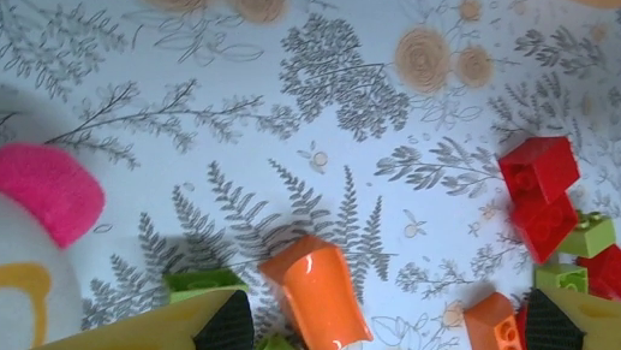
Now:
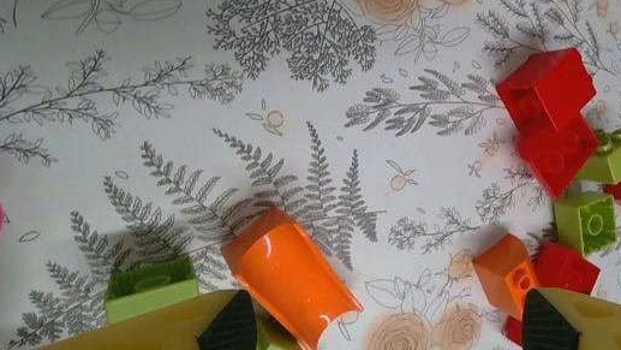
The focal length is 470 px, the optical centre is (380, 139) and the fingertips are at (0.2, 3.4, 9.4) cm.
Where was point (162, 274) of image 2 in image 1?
[211, 279]
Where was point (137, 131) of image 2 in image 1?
[209, 151]
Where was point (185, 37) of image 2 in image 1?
[261, 79]
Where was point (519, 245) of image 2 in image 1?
[505, 302]
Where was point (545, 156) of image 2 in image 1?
[535, 225]
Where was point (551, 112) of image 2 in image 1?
[544, 186]
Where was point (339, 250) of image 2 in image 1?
[354, 284]
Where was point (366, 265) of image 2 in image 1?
[375, 301]
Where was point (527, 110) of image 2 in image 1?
[523, 183]
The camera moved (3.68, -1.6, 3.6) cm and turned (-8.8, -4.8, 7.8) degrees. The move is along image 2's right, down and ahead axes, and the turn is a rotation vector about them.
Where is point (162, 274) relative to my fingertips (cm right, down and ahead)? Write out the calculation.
Same point in image 1: (211, 279)
Lens distortion: small
Corrected for the turn = (211, 279) rotated by (8.8, 4.8, -7.8) degrees = (274, 219)
Parallax in x = 274 - 162 = 112 px
Pixels from centre = 274 - 380 = -106 px
Depth = (focal length × move right - pixels from centre × move ahead) / parallax = (470 × 3.68 - (-106) × 3.6) / 112 = (1729.6 - (-381.6)) / 112 = 2111.2 / 112 = 18.8 cm
Right of the camera = (x - centre x) × depth / focal length = (162 - 380) × 18.8 / 470 = -8.7 cm
Down from the camera = (y - centre y) × depth / focal length = (274 - 139) × 18.8 / 470 = 5.4 cm
Offset = (right, down, depth) - fingertips = (-8.7, 5.4, 18.8) - (0.2, 3.4, 9.4) = (-8.9, 2.0, 9.4) cm
Between the fingers? no
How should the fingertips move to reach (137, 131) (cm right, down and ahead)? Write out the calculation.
Same point in image 1: (209, 151)
Lens distortion: small
Corrected for the turn = (209, 151) rotated by (8.8, 4.8, -7.8) degrees = (250, 99)
Parallax in x = 250 - 137 = 113 px
Pixels from centre = 250 - 380 = -130 px
Depth = (focal length × move right - pixels from centre × move ahead) / parallax = (470 × 3.68 - (-130) × 3.6) / 113 = (1729.6 - (-468)) / 113 = 2197.6 / 113 = 19.4 cm
Right of the camera = (x - centre x) × depth / focal length = (137 - 380) × 19.4 / 470 = -10.0 cm
Down from the camera = (y - centre y) × depth / focal length = (131 - 139) × 19.4 / 470 = -0.3 cm
Offset = (right, down, depth) - fingertips = (-10.0, -0.3, 19.4) - (0.2, 3.4, 9.4) = (-10.2, -3.7, 10.0) cm
Between the fingers? no
